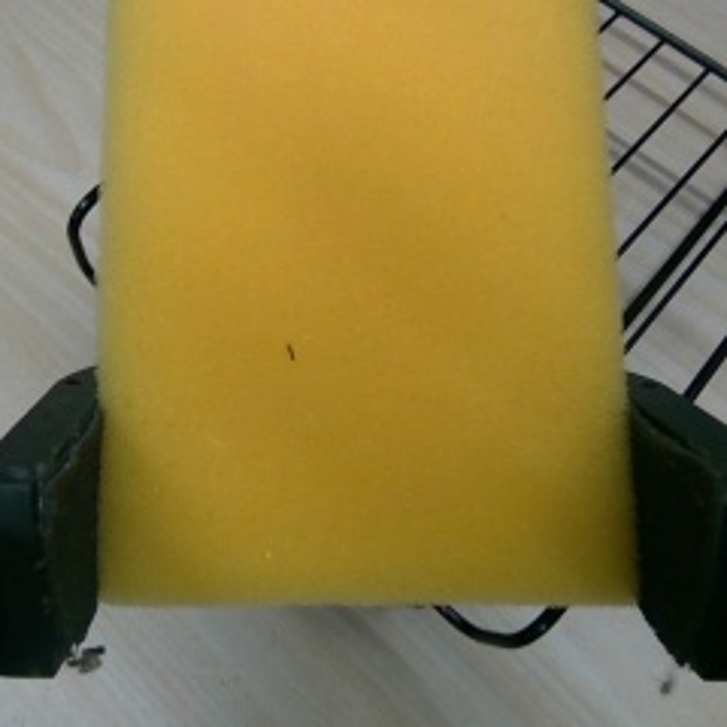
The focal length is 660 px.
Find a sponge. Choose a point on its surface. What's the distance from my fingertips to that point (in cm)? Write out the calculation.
Where the fingertips would meet: at (347, 413), depth ~ 11.2 cm
Sponge: at (365, 395), depth ~ 8.3 cm
Forward = object depth - fingertip depth = 8.3 - 11.2 = -2.9 cm
Right of the fingertips ~ 0.0 cm
Down from the fingertips ~ -0.4 cm
Distance = sqrt(forward**2 + right**2 + down**2) = sqrt((-2.9)**2 + 0.0**2 + (-0.4)**2) = 2.9 cm
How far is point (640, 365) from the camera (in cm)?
21.4
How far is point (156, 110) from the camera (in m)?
0.087
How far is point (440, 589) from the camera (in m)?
0.082
